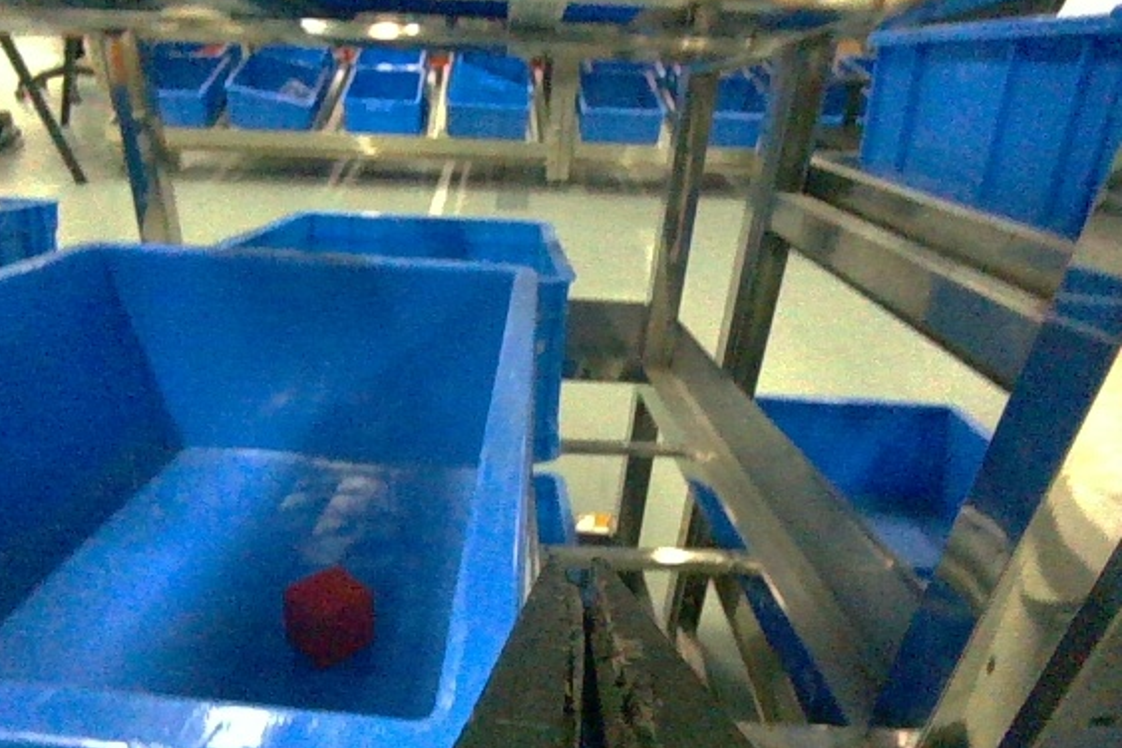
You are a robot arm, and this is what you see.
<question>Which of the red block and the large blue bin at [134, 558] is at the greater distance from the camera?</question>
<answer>large blue bin</answer>
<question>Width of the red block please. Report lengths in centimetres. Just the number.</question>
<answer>5.3</answer>
